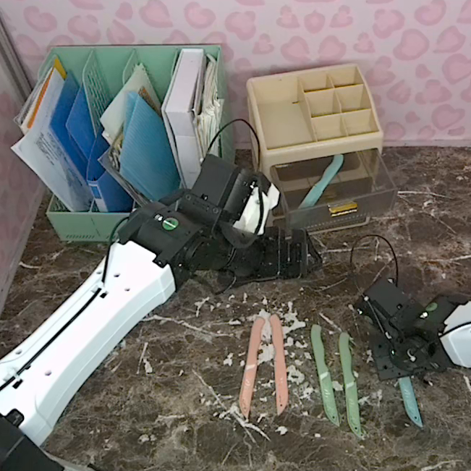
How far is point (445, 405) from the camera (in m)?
0.87
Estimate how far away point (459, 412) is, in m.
0.86
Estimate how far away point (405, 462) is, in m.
0.81
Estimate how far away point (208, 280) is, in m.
1.02
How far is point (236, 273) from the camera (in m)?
0.66
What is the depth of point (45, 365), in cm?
44.1
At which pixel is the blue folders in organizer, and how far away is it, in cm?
(79, 145), 99.7 cm
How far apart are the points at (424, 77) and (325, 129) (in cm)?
33.1
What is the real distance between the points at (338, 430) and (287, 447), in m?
0.08
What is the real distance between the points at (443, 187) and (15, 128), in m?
0.84
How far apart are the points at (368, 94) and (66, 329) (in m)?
0.64
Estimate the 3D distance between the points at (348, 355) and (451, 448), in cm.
20.7
